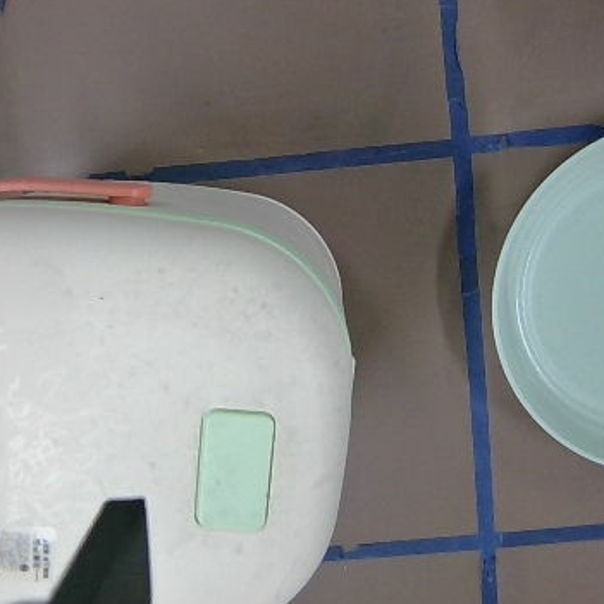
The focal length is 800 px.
the lid sticker lateral side	Left.
distance, fingertips to the rice cooker	6.0 in.
lateral correction for the button	Left.
